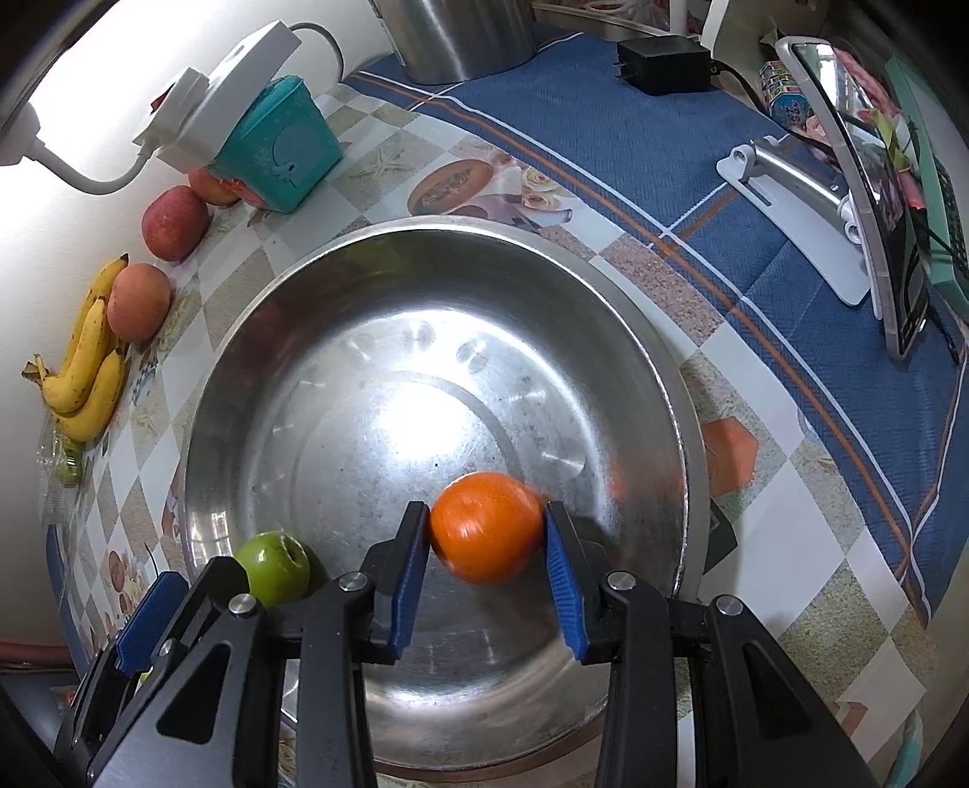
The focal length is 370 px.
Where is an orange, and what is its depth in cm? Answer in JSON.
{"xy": [486, 518], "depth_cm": 10.6}
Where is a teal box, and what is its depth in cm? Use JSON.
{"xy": [280, 146], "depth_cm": 16.8}
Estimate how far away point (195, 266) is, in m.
0.240
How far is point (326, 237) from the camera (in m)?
0.197
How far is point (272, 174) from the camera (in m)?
0.178
